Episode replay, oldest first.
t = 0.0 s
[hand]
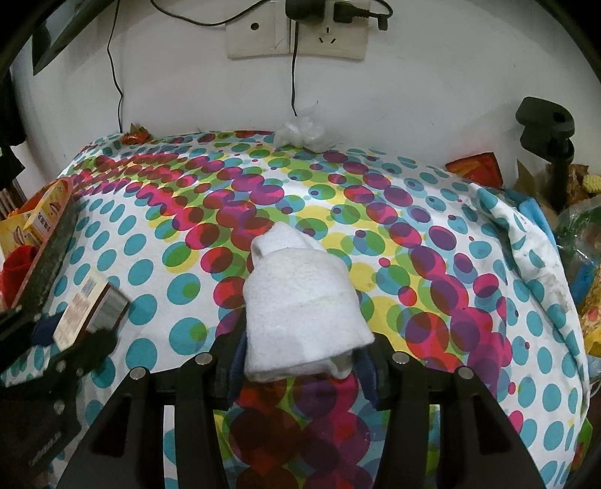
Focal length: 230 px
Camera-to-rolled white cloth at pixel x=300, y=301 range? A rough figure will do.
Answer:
From the lens, the rolled white cloth at pixel x=300, y=301 is about 9cm away.
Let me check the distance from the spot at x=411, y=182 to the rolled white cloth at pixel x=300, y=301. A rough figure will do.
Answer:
The real-world distance between the spot at x=411, y=182 and the rolled white cloth at pixel x=300, y=301 is approximately 21cm.
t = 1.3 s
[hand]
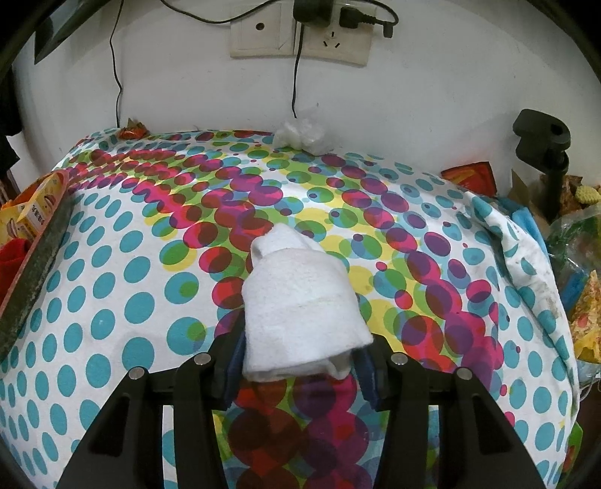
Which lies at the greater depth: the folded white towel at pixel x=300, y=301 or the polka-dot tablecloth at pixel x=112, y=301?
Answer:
From the camera's viewpoint, the farther of the folded white towel at pixel x=300, y=301 and the polka-dot tablecloth at pixel x=112, y=301 is the polka-dot tablecloth.
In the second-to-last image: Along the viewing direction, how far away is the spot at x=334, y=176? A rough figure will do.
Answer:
Looking through the camera, the spot at x=334, y=176 is about 22cm away.
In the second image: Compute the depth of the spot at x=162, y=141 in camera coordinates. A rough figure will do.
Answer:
The spot at x=162, y=141 sits 28cm from the camera.
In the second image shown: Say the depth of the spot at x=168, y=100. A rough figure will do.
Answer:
From where the picture was taken, the spot at x=168, y=100 is about 27cm away.
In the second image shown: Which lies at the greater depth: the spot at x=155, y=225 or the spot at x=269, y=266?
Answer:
Checking the spot at x=155, y=225 against the spot at x=269, y=266, the farther from the camera turns out to be the spot at x=155, y=225.
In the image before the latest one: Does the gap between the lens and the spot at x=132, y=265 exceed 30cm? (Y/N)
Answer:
N
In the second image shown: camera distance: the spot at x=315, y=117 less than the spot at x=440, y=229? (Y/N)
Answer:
N
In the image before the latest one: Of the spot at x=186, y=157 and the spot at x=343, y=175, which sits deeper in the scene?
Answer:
Of the pair the spot at x=186, y=157 and the spot at x=343, y=175, the one farther out is the spot at x=186, y=157.
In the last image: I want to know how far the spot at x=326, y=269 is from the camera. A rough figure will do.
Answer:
The spot at x=326, y=269 has a depth from the camera of 10cm.
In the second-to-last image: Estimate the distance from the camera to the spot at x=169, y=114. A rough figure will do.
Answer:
The picture puts the spot at x=169, y=114 at a depth of 29cm.
